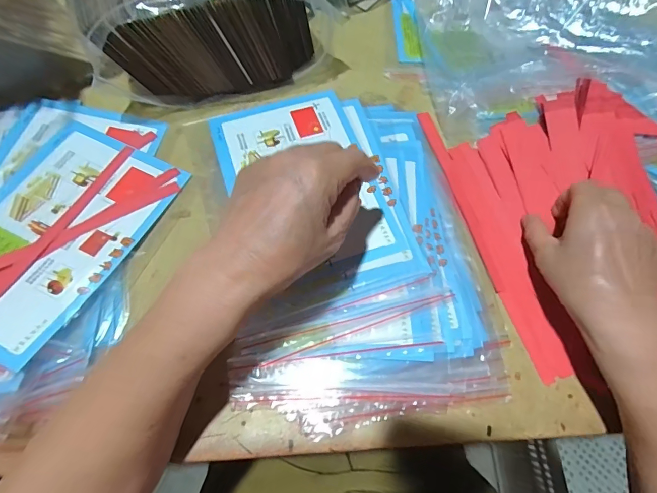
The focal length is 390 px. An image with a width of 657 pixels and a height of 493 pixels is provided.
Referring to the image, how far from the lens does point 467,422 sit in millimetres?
303

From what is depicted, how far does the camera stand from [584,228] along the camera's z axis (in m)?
0.286

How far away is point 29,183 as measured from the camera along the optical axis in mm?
389

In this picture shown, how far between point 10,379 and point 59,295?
69mm

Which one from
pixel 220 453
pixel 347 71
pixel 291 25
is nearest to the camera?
pixel 220 453

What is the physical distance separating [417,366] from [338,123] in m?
0.265

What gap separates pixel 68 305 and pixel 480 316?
0.349 meters

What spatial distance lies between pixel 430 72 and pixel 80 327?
0.440 meters

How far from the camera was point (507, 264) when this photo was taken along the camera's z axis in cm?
35.8

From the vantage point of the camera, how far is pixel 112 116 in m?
0.430

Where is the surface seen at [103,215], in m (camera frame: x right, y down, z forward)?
(-0.214, -0.030, 0.381)

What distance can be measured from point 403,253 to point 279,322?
0.128 meters

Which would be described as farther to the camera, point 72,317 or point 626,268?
point 72,317

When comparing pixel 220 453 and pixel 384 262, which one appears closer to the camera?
pixel 220 453

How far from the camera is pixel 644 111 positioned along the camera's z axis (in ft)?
1.289

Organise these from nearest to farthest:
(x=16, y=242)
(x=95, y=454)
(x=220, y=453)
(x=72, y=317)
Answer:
(x=95, y=454) < (x=220, y=453) < (x=72, y=317) < (x=16, y=242)

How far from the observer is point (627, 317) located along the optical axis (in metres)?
0.259

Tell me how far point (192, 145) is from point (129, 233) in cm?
11.3

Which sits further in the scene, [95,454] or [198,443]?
[198,443]

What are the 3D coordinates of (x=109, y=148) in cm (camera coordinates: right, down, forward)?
(-22.2, -9.9, 40.7)

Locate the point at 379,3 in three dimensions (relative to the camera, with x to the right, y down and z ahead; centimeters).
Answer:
(6.7, -31.7, 50.3)

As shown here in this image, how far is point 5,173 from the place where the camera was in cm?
39.6

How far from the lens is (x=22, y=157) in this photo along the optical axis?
40.2 centimetres
